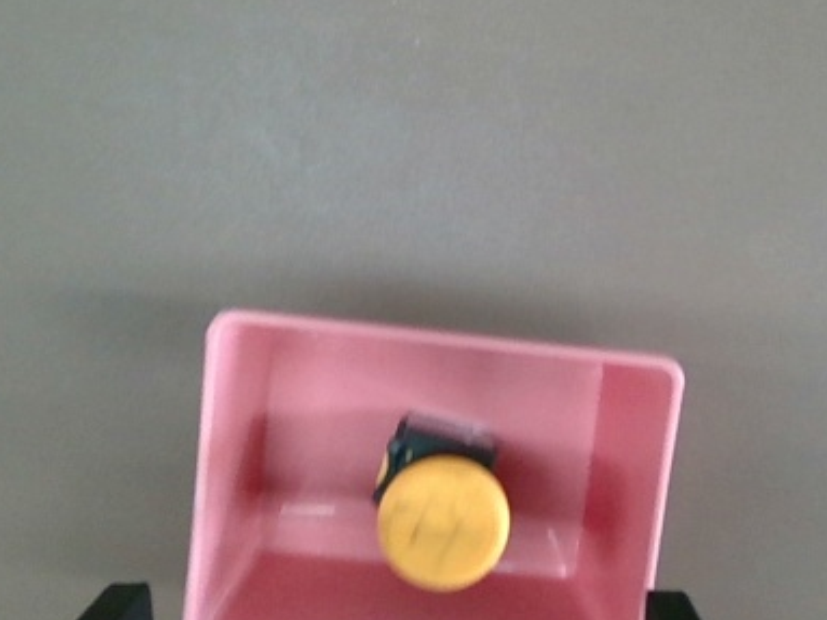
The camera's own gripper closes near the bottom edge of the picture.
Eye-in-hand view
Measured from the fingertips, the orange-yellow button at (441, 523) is 81 mm away.
